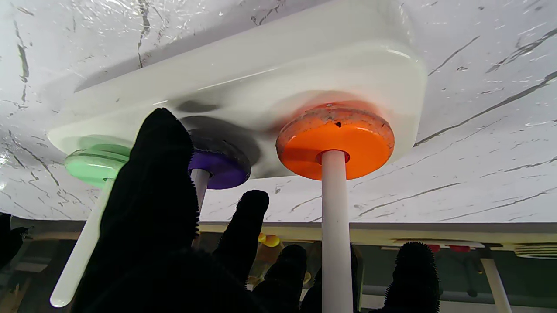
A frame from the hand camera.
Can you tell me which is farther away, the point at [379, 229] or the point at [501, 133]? point at [379, 229]
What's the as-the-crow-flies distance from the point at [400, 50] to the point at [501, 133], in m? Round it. 0.13
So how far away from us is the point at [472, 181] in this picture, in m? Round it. 0.21
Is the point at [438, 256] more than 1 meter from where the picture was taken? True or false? False.
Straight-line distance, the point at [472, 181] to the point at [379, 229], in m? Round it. 0.39
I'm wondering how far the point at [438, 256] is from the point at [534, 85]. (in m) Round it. 0.51
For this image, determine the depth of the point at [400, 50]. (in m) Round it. 0.07
